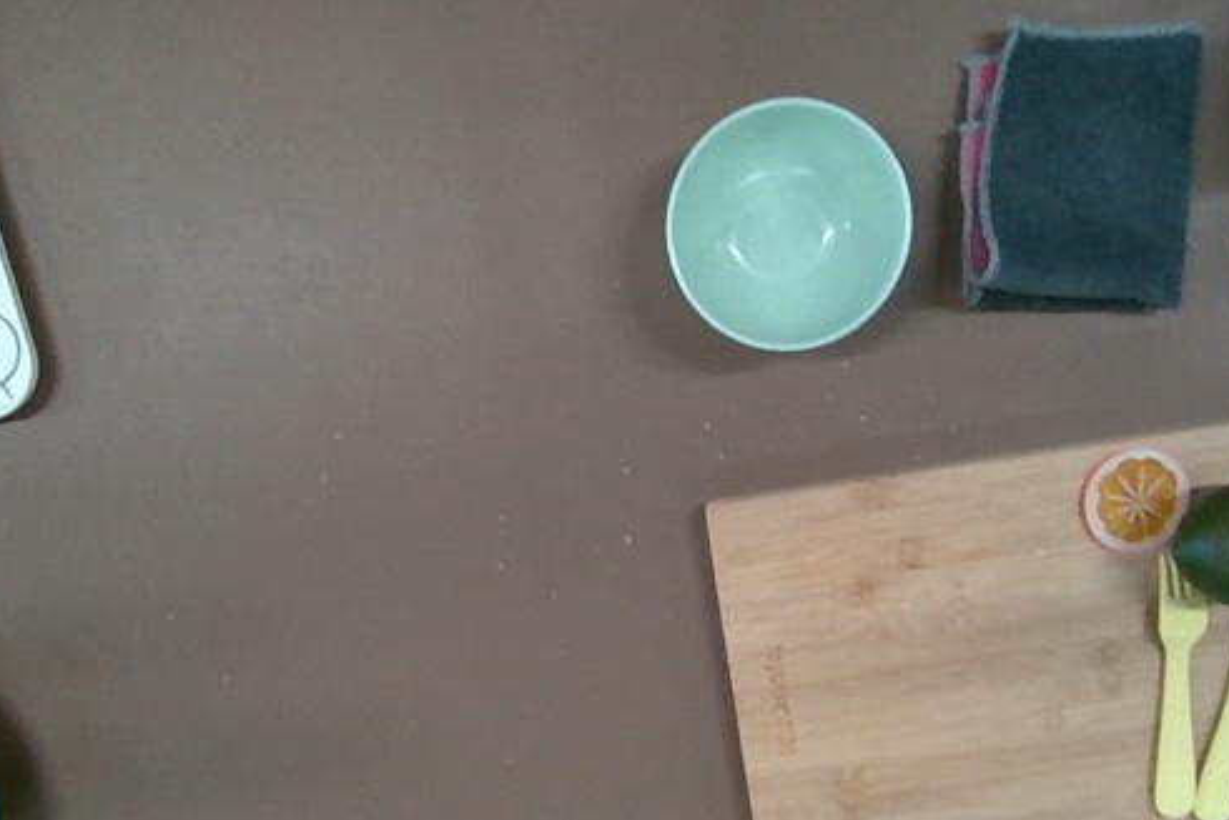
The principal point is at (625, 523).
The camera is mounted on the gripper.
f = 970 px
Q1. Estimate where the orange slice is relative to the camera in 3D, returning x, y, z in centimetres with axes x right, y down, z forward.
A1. (27.6, -1.7, 52.3)

